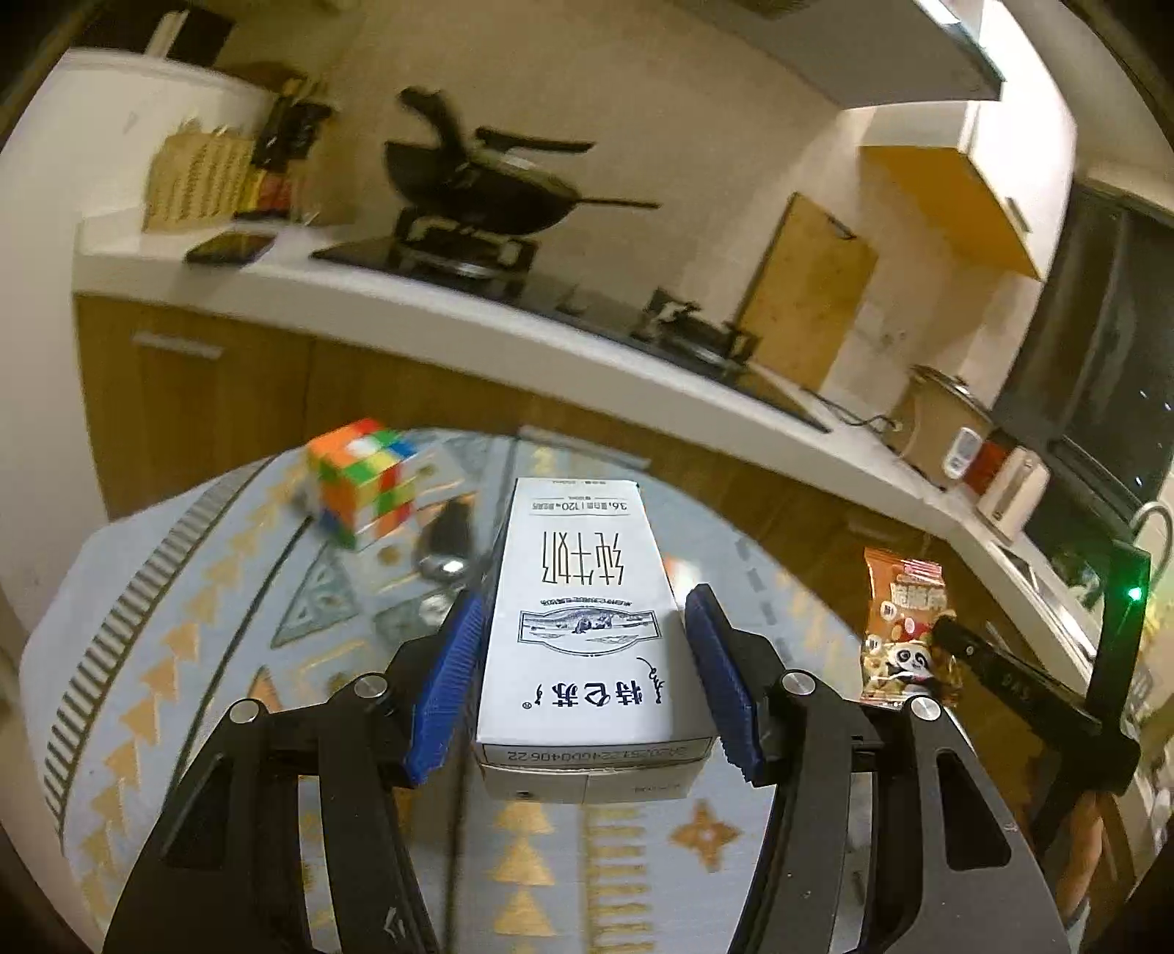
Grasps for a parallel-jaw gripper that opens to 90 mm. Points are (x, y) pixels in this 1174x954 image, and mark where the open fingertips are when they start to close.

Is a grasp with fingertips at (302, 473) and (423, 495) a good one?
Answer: Yes

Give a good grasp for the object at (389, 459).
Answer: [[296, 492], [420, 481]]

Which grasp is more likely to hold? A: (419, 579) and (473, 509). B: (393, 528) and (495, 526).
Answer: A

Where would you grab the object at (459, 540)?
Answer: [[415, 579], [476, 510]]

